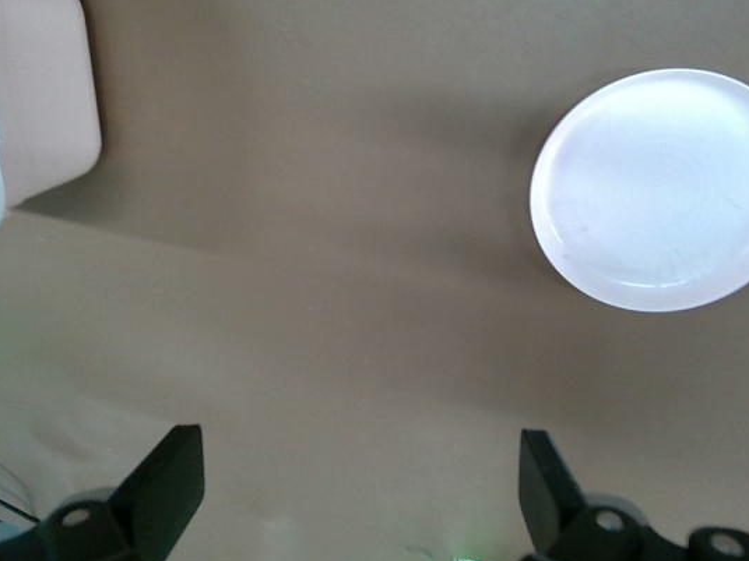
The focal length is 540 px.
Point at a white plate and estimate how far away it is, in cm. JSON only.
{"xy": [670, 176], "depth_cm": 40.2}
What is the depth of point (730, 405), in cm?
45.7
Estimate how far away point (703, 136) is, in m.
0.386
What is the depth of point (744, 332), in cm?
43.2
